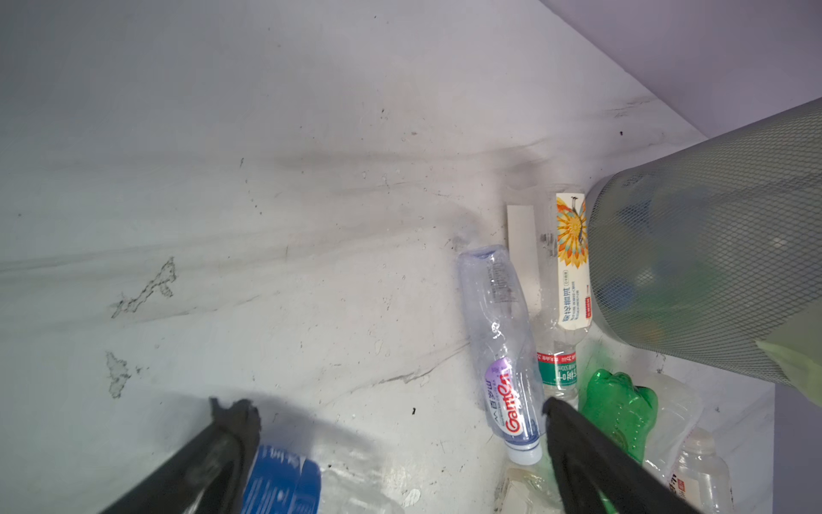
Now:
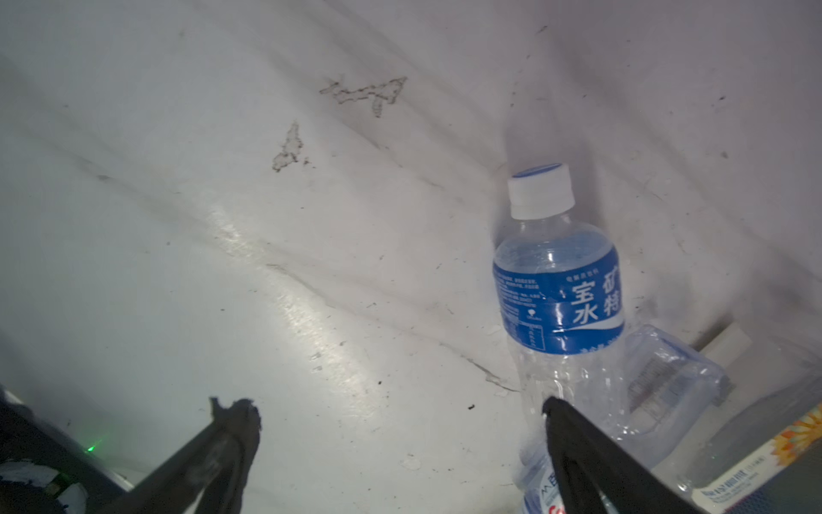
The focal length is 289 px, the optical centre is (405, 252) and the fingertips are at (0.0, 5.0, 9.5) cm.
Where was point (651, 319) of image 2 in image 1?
[466, 246]
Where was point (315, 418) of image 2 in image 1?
out of view
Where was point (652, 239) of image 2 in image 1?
[421, 205]
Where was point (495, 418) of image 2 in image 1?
[437, 402]
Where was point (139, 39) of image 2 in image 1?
out of view
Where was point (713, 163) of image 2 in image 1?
[412, 142]
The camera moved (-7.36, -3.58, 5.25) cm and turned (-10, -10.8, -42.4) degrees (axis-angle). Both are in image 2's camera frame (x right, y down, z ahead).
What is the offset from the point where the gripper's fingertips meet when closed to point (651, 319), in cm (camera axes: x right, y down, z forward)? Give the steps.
Same point in image 1: (466, 246)
Lens distortion: small
Without the rotation = (466, 246) rotated by (10, 10.8, 42.4) degrees = (527, 264)
Shift in x = 527 - 651 = -124 px
Pixels from centre = 527 - 405 = 122 px
Depth = (focal length * move right - pixels from centre * move ahead) / shift = (289 * (-7.36) - 122 * 5.25) / (-124) = (-2127.04 - 640.5) / (-124) = -2767.54 / (-124) = 22.3 cm
Right of the camera: about 19.1 cm
Down from the camera: about 4.9 cm
From the fingertips = (right, down, depth) - fingertips = (19.1, 4.9, 22.3) - (0.0, 5.0, 9.5) = (19.1, -0.1, 12.8) cm
Between the fingers? no
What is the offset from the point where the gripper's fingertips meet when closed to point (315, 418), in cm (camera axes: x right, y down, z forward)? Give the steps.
Same point in image 1: out of view, so can't triangulate
Depth: about 21.6 cm
Right of the camera: about -6.7 cm
Down from the camera: about 11.7 cm
From the fingertips = (right, down, depth) - fingertips = (-6.7, 11.7, 21.6) - (0.0, 5.0, 9.5) = (-6.7, 6.7, 12.1) cm
Between the fingers? no
